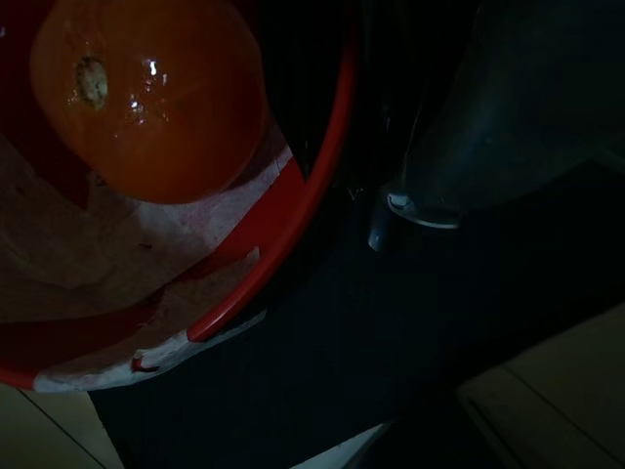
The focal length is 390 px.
1. how much deeper in the frame is the point at (390, 286) than the point at (126, 155)
(a) 25.2 centimetres
(b) 12.9 centimetres
(c) 49.2 centimetres
(d) 6.6 centimetres
c
2. What's the distance to the orange fruit near (146, 97) from the camera position?
(a) 29.3 centimetres
(b) 5.5 centimetres
(c) 16.8 centimetres
(d) 9.6 centimetres
d
3. Any idea how far the point at (126, 155) is from the orange fruit near (146, 97)?
(a) 1.7 centimetres
(b) 3.3 centimetres
a
4. Who's farther from the camera here, the point at (79, 224) or the point at (173, 135)?
(a) the point at (79, 224)
(b) the point at (173, 135)
a
5. How much further from the camera does the point at (28, 240) appear to be than the point at (113, 356)?
(a) 2.0 centimetres
(b) 3.9 centimetres
b
6. I'd like the distance from the camera to the point at (395, 313).
(a) 41.0 centimetres
(b) 59.5 centimetres
(c) 86.3 centimetres
b
